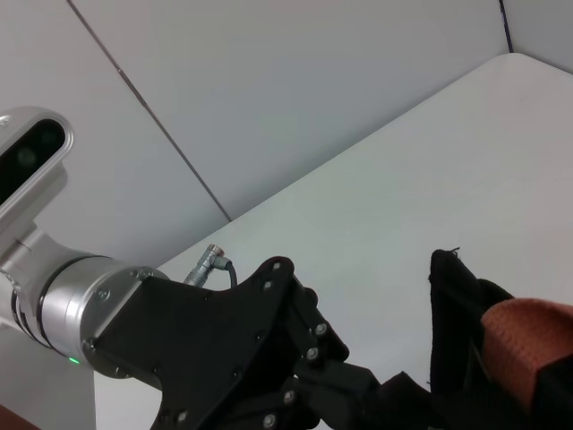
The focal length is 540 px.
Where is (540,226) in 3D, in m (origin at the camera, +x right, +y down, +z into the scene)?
(0.212, 0.008, 0.469)

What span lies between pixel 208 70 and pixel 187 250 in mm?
220

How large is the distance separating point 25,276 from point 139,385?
0.320 m

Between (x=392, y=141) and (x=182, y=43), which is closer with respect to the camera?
(x=182, y=43)

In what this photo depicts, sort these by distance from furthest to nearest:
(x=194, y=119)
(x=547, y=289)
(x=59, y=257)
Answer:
1. (x=194, y=119)
2. (x=547, y=289)
3. (x=59, y=257)

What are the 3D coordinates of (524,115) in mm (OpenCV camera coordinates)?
(245, -107, 579)

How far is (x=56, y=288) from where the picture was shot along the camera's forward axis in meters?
0.250

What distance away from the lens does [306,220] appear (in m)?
0.604

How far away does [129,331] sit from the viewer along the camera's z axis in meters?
0.210

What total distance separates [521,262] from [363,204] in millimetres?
181

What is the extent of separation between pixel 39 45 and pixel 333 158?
0.338 metres

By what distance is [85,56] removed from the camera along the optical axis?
517 millimetres

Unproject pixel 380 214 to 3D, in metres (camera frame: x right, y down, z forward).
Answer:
(0.091, -0.002, 0.561)

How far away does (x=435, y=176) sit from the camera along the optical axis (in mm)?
570

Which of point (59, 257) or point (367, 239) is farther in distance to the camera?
point (367, 239)

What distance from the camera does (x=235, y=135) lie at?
61.5cm

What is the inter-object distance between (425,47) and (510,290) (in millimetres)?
331

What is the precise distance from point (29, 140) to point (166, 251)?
1.477ft

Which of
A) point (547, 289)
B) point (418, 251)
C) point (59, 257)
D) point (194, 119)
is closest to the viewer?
point (59, 257)

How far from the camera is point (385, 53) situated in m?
0.628

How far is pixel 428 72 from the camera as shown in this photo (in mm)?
662

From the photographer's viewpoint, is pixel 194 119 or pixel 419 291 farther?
pixel 194 119

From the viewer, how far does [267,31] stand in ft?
1.858
